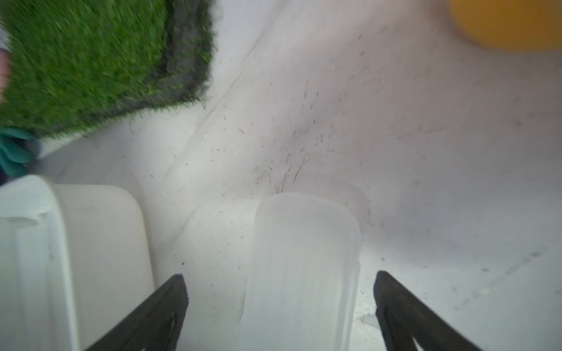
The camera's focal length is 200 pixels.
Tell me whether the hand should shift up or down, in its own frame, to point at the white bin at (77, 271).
down

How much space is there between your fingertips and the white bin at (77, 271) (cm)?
15cm

